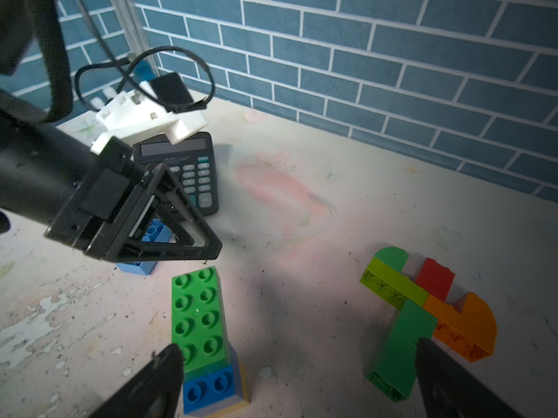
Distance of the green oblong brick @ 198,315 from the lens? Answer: 0.160 m, roughly.
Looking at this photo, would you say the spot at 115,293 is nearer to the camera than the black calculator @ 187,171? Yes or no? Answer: Yes
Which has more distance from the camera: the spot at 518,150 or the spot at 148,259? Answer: The spot at 518,150 is further.
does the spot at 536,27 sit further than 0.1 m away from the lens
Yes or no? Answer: Yes
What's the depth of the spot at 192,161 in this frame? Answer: Close to 0.390 m.
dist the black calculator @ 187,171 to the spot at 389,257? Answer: Roughly 0.311 m.
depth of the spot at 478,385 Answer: Close to 0.065 m.
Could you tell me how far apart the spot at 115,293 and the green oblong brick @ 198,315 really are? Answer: I get 0.178 m.
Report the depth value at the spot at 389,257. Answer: Estimated at 0.265 m.
